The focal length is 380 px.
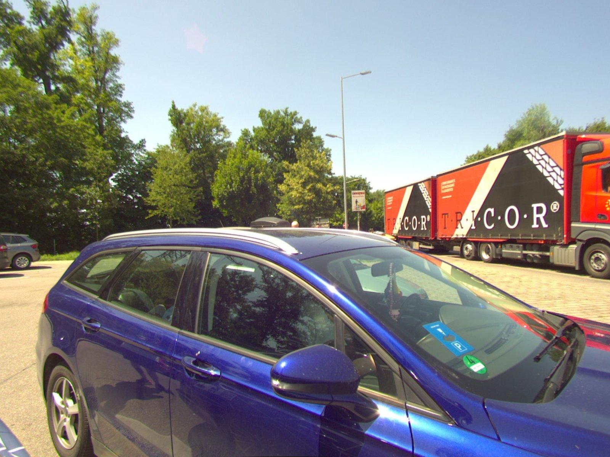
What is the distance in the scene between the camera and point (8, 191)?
23.8m

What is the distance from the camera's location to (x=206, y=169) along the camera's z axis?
48.0m

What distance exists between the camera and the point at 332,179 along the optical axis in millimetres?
24531

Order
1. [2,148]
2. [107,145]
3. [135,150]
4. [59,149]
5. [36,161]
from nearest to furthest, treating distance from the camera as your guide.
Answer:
[2,148], [36,161], [59,149], [107,145], [135,150]

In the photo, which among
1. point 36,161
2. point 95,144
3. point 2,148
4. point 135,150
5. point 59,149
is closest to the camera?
point 2,148

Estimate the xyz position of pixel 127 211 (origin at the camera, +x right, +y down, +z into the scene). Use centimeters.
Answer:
(-1777, -163, 3705)

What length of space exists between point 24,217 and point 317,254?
31.0 metres

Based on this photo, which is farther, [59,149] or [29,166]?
[59,149]

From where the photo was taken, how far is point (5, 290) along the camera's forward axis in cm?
988

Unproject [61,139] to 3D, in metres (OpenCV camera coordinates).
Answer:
(-16.81, -5.98, 25.38)

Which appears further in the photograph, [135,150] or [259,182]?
[135,150]

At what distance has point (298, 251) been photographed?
258cm

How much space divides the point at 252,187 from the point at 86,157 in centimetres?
1352

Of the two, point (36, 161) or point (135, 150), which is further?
point (135, 150)

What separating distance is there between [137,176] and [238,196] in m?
11.5

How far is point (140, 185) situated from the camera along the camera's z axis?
3661 cm

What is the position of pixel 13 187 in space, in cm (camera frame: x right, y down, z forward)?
(-2041, -278, 2563)

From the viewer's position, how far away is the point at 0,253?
1268cm

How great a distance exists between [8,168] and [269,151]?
48586 mm

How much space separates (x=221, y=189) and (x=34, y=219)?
47.6ft

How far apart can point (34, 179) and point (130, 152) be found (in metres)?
15.5

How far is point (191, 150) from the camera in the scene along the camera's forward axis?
45311mm

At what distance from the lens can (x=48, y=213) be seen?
28.6 meters
